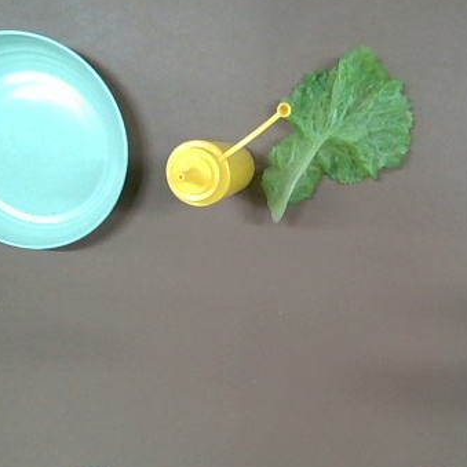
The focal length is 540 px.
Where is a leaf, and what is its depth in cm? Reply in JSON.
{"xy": [350, 116], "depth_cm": 49.2}
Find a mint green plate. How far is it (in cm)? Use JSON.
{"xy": [22, 130], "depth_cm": 51.7}
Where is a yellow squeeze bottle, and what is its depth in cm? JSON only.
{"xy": [207, 171], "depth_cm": 37.7}
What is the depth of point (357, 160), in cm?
50.7
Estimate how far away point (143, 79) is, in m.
0.506
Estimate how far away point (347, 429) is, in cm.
59.6
